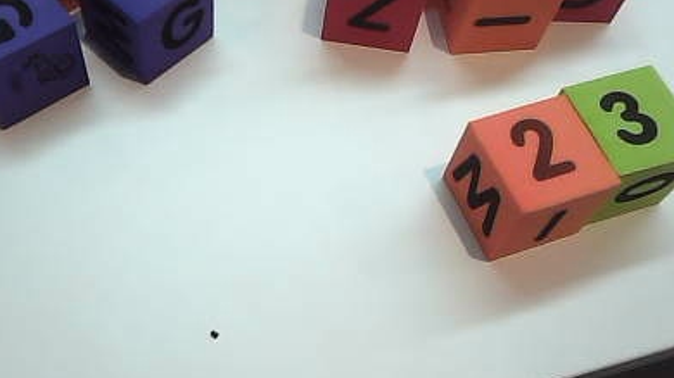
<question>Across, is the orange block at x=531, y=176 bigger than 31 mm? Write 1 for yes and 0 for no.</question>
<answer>1</answer>
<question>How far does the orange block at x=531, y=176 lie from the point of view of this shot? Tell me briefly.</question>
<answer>The camera is separated from the orange block at x=531, y=176 by 13.4 in.</answer>
